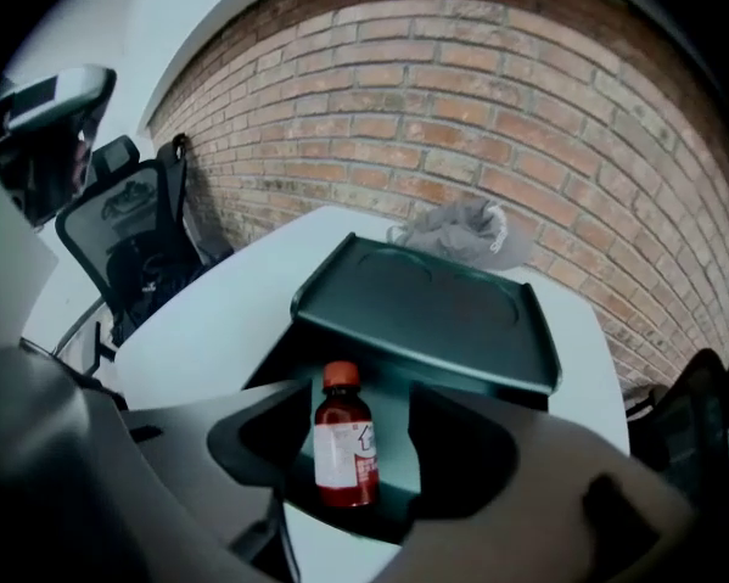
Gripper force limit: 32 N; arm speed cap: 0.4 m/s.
Pick the farther one: pixel (408, 183) or pixel (386, 318). -> pixel (408, 183)
How far is pixel (203, 233) to the dark green box at (429, 308) (cm)? -> 187.5 cm
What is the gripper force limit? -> The gripper force limit is 32 N.
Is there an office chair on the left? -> Yes, a dark one.
How much more remote from the camera is pixel (269, 181) than pixel (329, 133) (cm)? -> 19.1 cm
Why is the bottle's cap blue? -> The bottle's cap isn't blue; it is orange-red.
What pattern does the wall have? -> The wall has rows of reddish-brown bricks with pale mortar lines.
Of pixel (364, 300) and pixel (203, 233), is the latter farther from the camera? Write 1 for yes and 0 for no. -> 1
